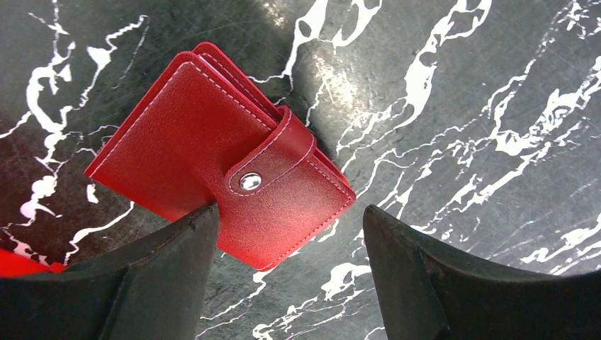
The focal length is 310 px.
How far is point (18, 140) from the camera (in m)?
0.129
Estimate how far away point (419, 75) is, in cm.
14.8
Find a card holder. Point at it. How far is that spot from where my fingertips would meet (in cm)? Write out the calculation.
Where the fingertips would meet: pixel (289, 209), depth ≈ 14.9 cm
Card holder: pixel (205, 149), depth ≈ 12.1 cm
Forward = object depth − fingertip depth = 12.1 − 14.9 = -2.8 cm
Right of the fingertips ≈ -3.3 cm
Down from the fingertips ≈ -2.7 cm
Distance = √(forward² + right² + down²) = √((-2.8)² + (-3.3)² + (-2.7)²) = 5.1 cm
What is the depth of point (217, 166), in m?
0.126
